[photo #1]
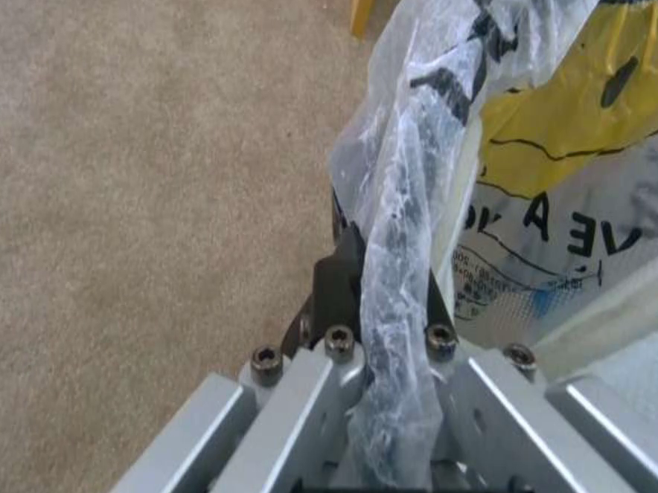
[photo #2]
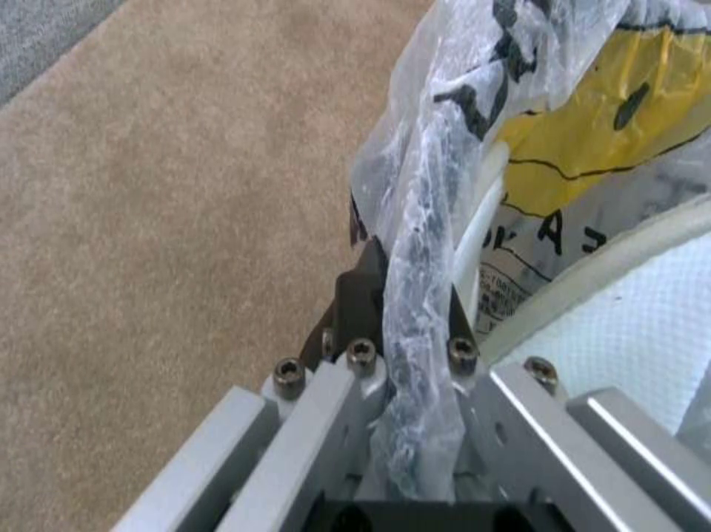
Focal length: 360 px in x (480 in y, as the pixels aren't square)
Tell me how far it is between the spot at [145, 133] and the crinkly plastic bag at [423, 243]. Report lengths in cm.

Around 44.2 cm, point to point.

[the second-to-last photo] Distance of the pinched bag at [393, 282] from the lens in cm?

Maybe 11.0 cm.

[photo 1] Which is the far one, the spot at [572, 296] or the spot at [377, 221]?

I'd go with the spot at [572, 296].

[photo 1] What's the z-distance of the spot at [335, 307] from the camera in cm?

Depth: 11.4 cm.

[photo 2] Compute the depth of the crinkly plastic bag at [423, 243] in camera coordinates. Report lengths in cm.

About 11.3 cm.

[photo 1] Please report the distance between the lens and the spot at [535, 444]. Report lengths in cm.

Roughly 6.9 cm.

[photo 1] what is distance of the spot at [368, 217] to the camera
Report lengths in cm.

Looks like 13.6 cm.

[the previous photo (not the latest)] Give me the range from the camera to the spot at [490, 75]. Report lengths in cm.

12.4 cm or so.

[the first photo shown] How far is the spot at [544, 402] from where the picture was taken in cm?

7.7 cm or so.

